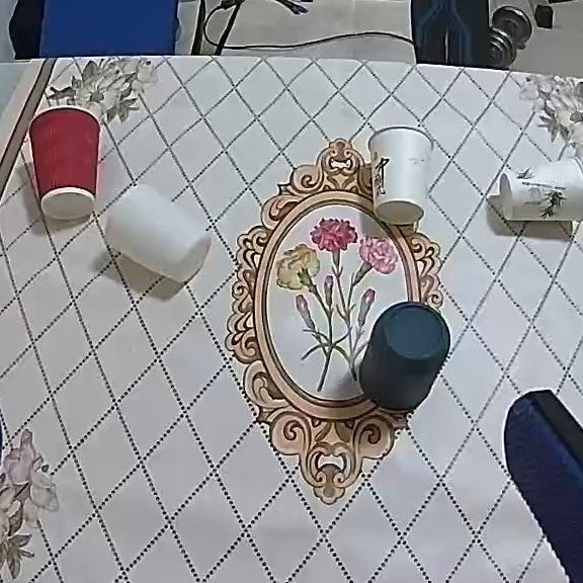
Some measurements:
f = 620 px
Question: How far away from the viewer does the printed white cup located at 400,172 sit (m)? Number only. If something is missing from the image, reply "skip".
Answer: 0.637

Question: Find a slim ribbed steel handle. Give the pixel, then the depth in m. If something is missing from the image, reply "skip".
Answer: skip

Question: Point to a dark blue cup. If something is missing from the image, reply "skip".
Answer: 405,353

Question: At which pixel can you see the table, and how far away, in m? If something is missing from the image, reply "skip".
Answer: 142,435, 0.551 metres

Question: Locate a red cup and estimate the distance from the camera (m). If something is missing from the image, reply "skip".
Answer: 63,161, 0.665 metres

